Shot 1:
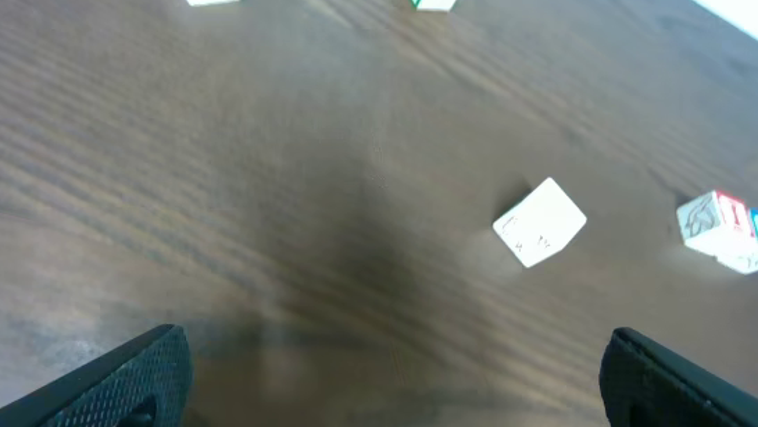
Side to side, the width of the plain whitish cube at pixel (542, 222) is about 41 millimeters.
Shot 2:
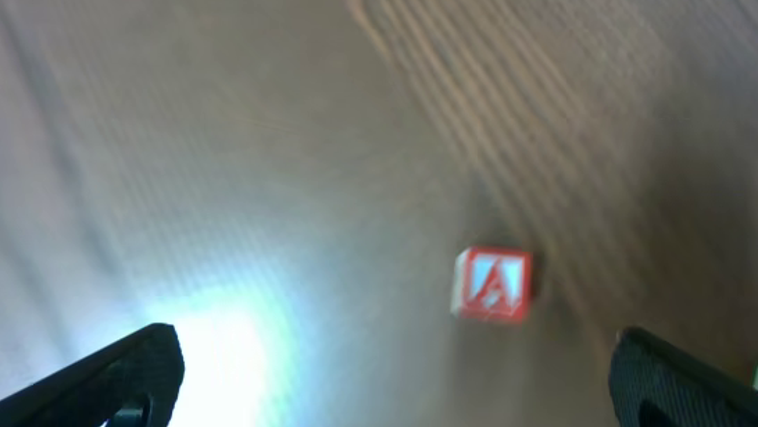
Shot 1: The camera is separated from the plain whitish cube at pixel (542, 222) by 230 millimeters.
